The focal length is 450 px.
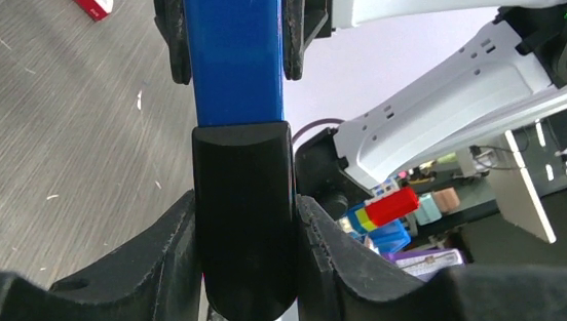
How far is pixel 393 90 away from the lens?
2.619ft

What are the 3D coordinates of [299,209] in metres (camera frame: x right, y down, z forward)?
(0.004, 0.014, 0.126)

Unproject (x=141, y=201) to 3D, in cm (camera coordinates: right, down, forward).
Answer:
(-11.9, 3.4, 36.4)

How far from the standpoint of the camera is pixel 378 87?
0.79 metres

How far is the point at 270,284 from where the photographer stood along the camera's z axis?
0.412 ft

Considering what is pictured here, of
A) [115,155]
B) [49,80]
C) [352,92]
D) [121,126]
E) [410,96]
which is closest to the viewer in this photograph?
[49,80]

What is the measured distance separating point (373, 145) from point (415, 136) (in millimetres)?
41

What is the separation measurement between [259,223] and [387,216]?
85.9cm

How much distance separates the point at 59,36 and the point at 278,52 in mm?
302

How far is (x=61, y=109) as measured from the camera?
12.50 inches

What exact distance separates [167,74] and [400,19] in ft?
1.32

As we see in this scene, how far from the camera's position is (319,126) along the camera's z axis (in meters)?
0.84

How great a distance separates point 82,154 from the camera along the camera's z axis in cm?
32.1

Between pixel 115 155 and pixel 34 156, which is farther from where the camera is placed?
pixel 115 155

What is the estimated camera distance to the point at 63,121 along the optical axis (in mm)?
314

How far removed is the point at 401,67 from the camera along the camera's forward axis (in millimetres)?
769

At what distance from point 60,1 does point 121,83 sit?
0.09 metres

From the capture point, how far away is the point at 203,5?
11.0 centimetres

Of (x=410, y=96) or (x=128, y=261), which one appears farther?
(x=410, y=96)

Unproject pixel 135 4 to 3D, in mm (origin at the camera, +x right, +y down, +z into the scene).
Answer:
(-172, -181, 497)

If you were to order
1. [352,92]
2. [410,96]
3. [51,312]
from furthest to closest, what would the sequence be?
[352,92] > [410,96] > [51,312]

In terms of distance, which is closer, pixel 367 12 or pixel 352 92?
pixel 367 12

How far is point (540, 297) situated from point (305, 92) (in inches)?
30.49
